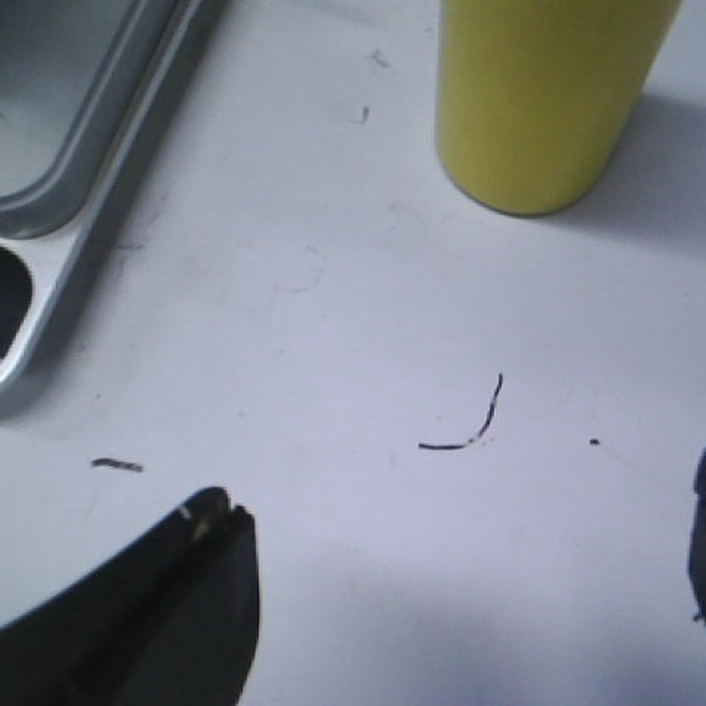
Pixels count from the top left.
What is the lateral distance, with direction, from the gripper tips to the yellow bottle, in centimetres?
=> 1.8 centimetres to the right
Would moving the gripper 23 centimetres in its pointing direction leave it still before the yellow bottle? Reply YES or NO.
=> NO
